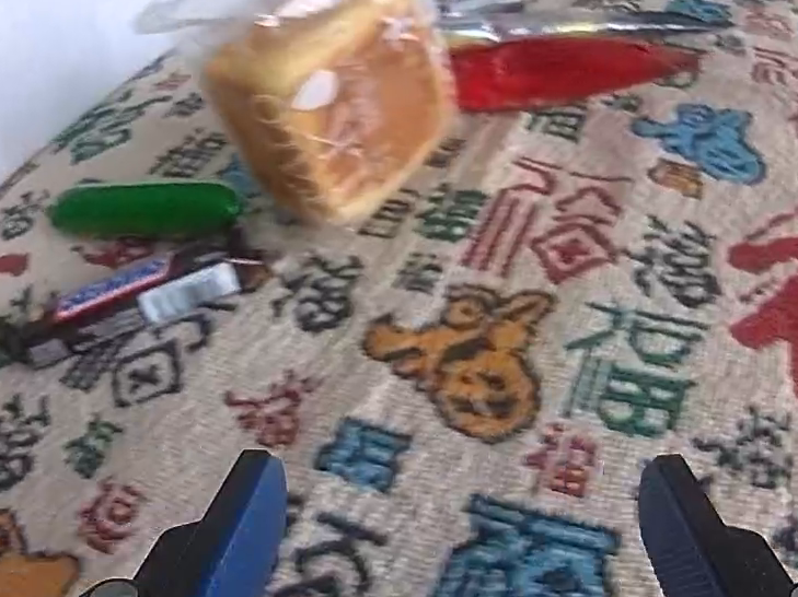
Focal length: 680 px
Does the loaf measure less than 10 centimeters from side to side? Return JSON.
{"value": true}
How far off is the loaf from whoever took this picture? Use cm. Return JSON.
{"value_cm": 20.8}
